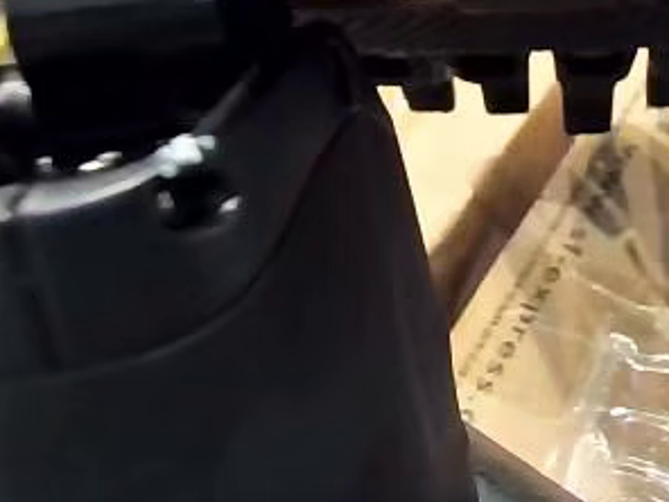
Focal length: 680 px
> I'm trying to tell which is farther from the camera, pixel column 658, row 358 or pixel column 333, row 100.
Pixel column 658, row 358 is deeper.
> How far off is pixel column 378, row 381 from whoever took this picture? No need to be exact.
7 cm from the camera.
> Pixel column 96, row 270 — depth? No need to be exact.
Somewhere near 5 cm.
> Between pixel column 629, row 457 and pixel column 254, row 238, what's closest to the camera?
Pixel column 254, row 238 is nearer.
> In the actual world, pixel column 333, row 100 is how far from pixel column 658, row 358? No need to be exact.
My estimate is 10 cm.
